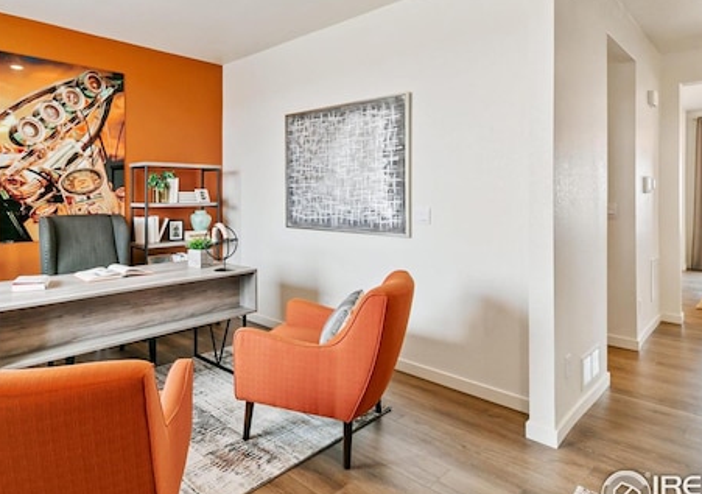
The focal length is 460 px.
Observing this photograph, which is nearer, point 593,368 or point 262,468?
point 262,468

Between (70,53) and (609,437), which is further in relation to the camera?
(70,53)

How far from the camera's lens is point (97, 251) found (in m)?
3.36

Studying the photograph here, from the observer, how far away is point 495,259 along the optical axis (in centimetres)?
295

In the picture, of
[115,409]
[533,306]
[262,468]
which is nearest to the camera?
[115,409]

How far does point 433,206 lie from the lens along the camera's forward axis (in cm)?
317

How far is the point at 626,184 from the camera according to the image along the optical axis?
399 cm

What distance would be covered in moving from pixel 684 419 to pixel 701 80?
3262mm

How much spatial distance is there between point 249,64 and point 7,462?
4.05 meters

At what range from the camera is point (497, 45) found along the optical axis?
111 inches

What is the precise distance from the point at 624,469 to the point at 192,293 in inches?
99.1

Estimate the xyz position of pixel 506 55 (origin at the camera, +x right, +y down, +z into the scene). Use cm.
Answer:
(91, -114, 280)

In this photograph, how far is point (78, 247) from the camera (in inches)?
128

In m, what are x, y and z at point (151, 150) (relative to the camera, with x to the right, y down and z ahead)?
(-1.86, -0.90, 4.05)

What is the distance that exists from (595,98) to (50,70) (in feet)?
12.7

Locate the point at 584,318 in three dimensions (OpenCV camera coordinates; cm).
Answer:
(132, 40, 289)

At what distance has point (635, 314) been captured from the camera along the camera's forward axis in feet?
13.3

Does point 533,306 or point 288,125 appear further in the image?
point 288,125

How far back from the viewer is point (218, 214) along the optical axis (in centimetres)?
468

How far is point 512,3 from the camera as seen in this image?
9.04 ft

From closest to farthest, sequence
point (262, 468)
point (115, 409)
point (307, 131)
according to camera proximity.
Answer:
point (115, 409) < point (262, 468) < point (307, 131)

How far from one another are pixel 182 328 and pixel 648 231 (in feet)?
13.1

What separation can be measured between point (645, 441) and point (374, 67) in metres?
2.75
